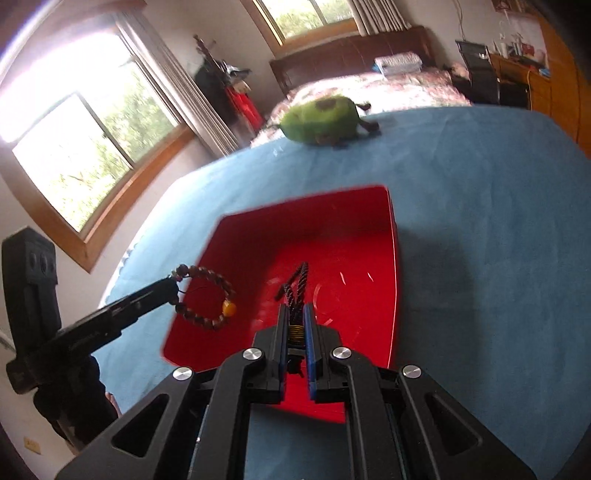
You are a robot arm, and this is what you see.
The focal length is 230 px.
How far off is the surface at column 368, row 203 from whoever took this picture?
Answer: 25.2 centimeters
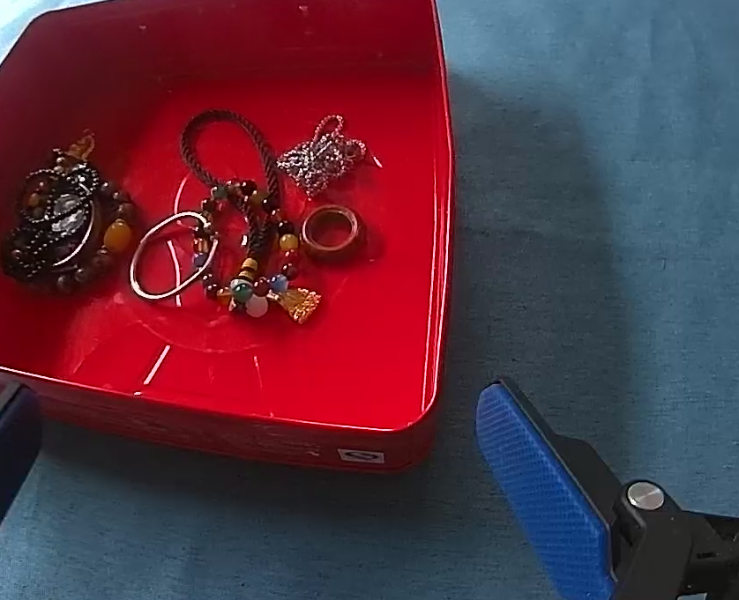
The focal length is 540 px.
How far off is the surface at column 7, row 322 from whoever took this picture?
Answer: 23.8 centimeters
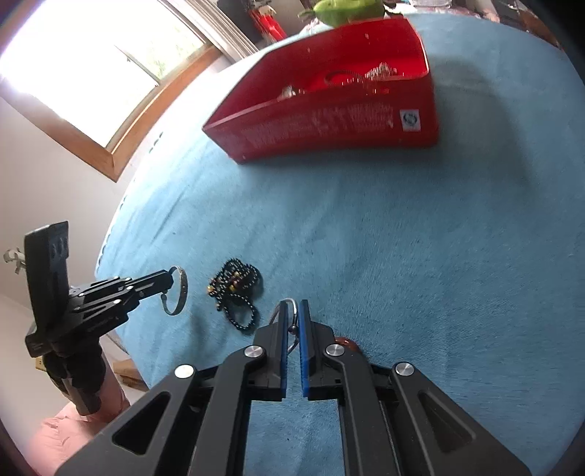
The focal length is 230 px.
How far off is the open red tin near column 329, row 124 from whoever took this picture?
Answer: 17.0 centimeters
